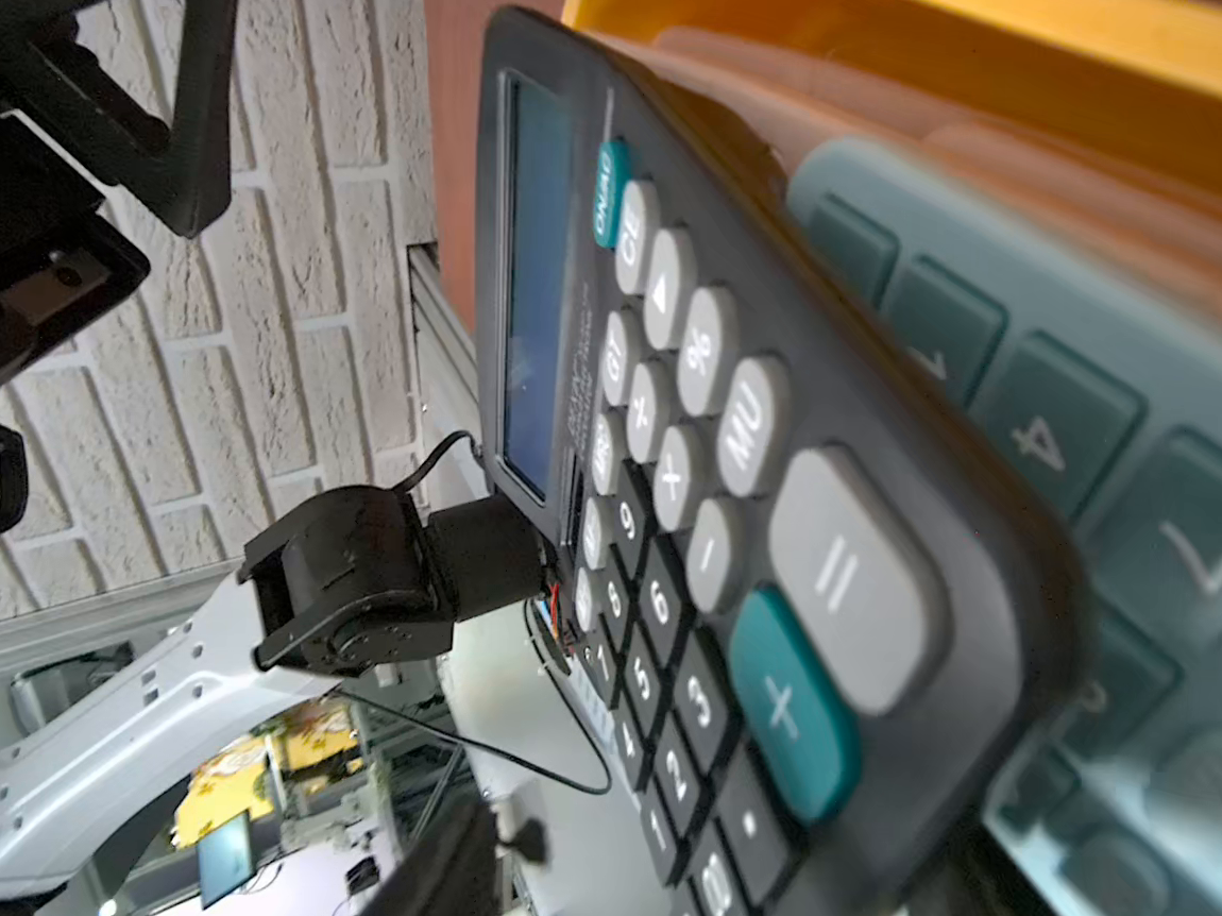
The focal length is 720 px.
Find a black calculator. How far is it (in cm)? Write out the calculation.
Pixel: (780, 473)
Opposite edges: (598, 45), (922, 872)
Size in pixels = sqrt((922 - 598)^2 + (872 - 45)^2) = 888 px
Physical size: about 10.7 cm
Distance from the camera = focal length * physical size / size in pixels = 720 * 10.7 / 888 = 8.7 cm
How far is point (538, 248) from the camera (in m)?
0.139
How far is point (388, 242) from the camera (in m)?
0.613
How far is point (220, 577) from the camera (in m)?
0.693
